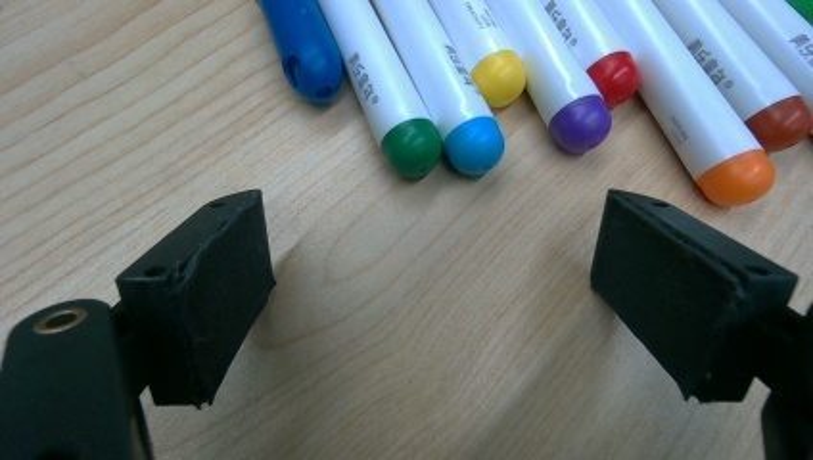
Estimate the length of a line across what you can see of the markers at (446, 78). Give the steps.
True size: about 1.4 cm
Endpoints: (419, 91), (466, 69)
Size in the image = sqrt((466 - 419)^2 + (91 - 69)^2) = 52 px
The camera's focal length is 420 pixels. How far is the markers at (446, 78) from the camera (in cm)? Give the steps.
Depth = focal length * true size / size in the image = 420 * 1.4 / 52 = 11.3 cm
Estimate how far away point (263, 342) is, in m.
0.10
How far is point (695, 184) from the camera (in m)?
0.11
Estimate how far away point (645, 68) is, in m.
0.12
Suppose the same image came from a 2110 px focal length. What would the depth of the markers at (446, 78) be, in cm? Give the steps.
Depth = focal length * true size / size in the image = 2110 * 1.4 / 52 = 56.8 cm
